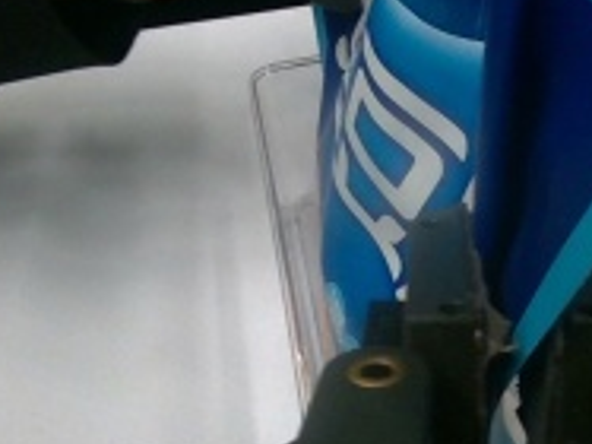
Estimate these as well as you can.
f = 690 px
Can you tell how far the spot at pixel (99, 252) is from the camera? Roughly 34.5 cm
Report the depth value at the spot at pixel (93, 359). Roughly 30.1 cm
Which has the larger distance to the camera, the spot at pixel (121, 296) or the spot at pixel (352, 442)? The spot at pixel (121, 296)
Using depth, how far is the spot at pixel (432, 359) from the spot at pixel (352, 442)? Roughly 1.8 cm
